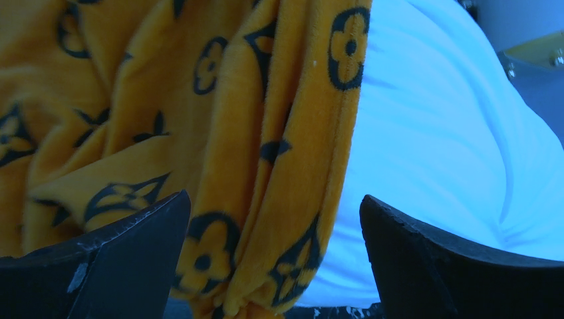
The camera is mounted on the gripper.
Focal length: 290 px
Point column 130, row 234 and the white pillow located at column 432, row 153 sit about 20.0 cm from each other.
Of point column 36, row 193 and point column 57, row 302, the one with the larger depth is point column 36, row 193.
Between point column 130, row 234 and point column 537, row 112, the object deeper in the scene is point column 537, row 112.
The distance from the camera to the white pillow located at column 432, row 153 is 20.7 cm.
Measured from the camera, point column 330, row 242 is 19.6 cm away.
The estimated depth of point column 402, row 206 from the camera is 20.4 cm.
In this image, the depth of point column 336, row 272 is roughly 20.5 cm.
